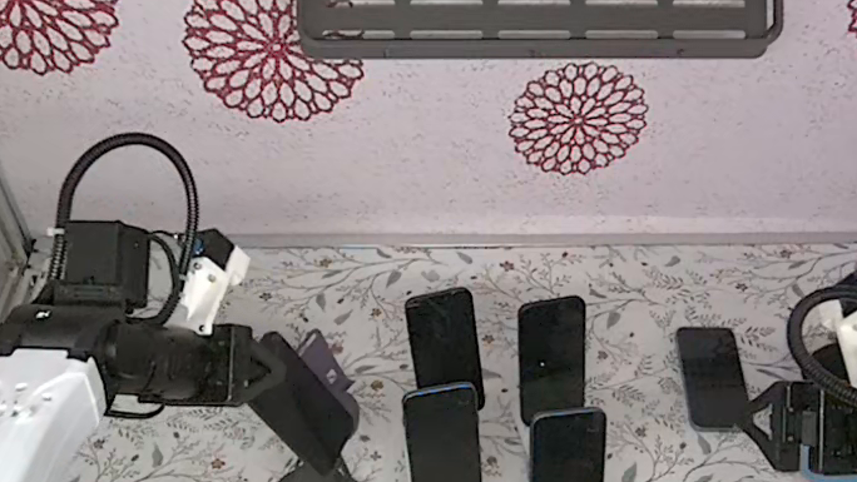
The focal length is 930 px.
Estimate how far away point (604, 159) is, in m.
1.20
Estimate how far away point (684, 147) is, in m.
1.18
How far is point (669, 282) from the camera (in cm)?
120.2
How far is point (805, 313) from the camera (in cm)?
63.3
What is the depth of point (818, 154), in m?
1.19
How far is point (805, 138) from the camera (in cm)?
117.0
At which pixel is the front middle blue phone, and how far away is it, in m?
(442, 423), 0.880 m
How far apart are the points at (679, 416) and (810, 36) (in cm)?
45.6
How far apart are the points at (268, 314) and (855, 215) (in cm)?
79.0
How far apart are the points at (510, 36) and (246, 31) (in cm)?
30.4
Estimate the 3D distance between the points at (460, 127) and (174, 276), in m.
0.51
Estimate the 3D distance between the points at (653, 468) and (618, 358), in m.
0.15
